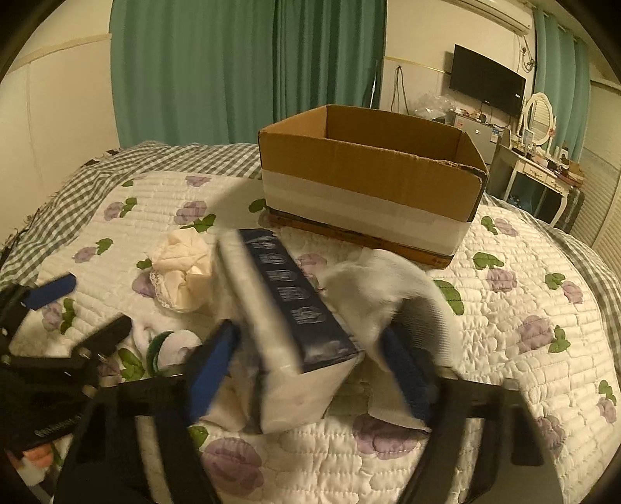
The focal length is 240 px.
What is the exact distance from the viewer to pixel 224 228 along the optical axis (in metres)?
0.26

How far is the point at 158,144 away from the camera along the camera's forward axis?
0.55 m

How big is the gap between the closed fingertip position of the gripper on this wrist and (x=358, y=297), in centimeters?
3.5

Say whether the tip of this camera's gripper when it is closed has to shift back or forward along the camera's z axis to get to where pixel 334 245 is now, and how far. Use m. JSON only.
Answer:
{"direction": "forward", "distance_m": 0.112}

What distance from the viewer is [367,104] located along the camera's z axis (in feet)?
5.31

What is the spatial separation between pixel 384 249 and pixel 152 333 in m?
0.22

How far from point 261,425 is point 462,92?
2.15 m

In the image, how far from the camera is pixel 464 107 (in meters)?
1.30

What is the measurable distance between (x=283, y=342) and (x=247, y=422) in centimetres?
8.3

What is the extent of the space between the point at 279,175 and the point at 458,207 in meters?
0.16

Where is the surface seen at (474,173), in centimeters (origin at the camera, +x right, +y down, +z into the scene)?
(12.5, -6.5, 14.1)

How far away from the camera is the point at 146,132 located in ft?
2.35

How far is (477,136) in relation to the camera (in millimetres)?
1183

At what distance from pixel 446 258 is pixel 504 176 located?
1904 mm

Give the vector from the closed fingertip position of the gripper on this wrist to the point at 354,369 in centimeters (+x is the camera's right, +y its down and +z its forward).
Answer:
(3.0, 3.9, 2.3)

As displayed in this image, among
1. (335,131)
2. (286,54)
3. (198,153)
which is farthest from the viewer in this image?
(286,54)

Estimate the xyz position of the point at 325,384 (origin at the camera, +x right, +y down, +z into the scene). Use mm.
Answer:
(7, 55, 95)

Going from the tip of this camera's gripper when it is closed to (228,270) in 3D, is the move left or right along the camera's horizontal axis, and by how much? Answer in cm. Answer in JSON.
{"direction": "left", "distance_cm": 4.4}

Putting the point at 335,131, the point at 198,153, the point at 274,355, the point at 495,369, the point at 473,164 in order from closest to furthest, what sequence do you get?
the point at 274,355, the point at 495,369, the point at 473,164, the point at 335,131, the point at 198,153

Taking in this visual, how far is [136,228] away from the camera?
257 mm

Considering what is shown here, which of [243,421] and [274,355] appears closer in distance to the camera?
[274,355]

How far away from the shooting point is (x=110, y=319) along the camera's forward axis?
0.16 meters

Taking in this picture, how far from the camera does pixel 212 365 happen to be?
0.264ft

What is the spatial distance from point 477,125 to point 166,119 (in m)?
1.85

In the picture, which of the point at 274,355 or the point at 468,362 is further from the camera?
the point at 468,362

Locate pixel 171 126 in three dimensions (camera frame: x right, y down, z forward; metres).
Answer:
(-0.637, -0.615, 0.843)

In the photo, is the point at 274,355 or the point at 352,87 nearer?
the point at 274,355
